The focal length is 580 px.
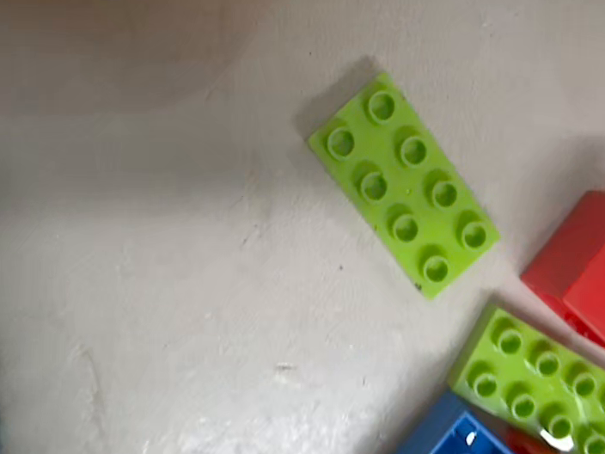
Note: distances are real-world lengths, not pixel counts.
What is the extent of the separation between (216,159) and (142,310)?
0.052m

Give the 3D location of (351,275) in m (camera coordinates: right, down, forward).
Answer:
(0.018, 0.016, 0.196)

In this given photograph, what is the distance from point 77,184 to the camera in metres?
0.191

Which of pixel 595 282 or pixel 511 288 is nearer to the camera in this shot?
pixel 595 282

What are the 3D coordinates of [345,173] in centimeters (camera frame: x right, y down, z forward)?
(1.5, -1.5, 18.3)

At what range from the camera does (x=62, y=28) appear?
7.39 inches

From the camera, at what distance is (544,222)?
19.6cm

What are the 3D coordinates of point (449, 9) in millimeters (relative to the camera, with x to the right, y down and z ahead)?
(49, -65, 189)

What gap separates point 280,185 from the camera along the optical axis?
193 mm

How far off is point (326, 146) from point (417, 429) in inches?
3.82

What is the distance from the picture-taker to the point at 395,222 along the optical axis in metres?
0.182

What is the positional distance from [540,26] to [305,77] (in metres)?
0.080

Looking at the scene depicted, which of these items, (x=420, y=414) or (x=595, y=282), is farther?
(x=420, y=414)

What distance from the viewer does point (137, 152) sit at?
191mm

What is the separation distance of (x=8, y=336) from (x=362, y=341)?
113 mm

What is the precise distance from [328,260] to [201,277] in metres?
0.042

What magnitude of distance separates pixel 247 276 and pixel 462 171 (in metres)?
0.080

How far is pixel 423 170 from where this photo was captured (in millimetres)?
183

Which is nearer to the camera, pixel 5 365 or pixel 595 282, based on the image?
pixel 595 282

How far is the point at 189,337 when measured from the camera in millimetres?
195

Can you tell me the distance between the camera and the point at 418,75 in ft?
0.626
